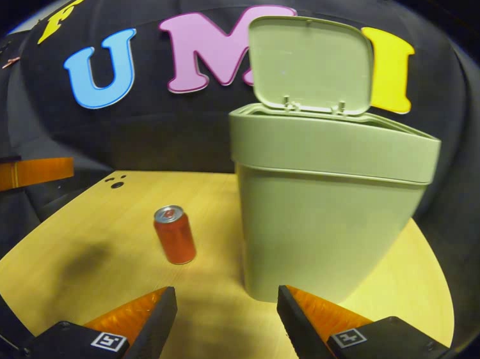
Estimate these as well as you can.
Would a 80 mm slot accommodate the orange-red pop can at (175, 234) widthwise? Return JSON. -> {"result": true}
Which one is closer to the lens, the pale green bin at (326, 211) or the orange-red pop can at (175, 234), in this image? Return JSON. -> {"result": "pale green bin"}
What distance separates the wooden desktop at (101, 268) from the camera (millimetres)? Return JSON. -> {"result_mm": 371}
